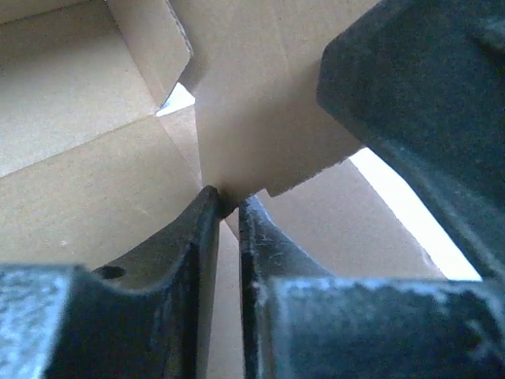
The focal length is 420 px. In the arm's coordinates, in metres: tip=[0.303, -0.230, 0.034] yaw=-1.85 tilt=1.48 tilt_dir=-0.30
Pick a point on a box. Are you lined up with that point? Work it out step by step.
Box: pixel (16, 49)
Going straight down, the gripper lands at: (228, 197)
Gap right in the picture ~ -0.080 m
Gap up in the picture ~ 0.044 m
Picture right, in the arm's axes = (cos(yaw), sin(yaw)) = (cos(-1.85), sin(-1.85)) = (-0.276, -0.961)
Picture up, in the arm's axes = (-sin(yaw), cos(yaw)) = (0.961, -0.276)
Move = gap right * picture right + gap up * picture up = -0.080 * (-0.276, -0.961) + 0.044 * (0.961, -0.276) = (0.064, 0.065) m
Target = tip + move = (0.303, -0.230) + (0.064, 0.065) = (0.367, -0.165) m
Length of the move = sqrt(0.064**2 + 0.065**2) = 0.091 m
Lined up (within 0.02 m)? 0.091 >= 0.02, so no
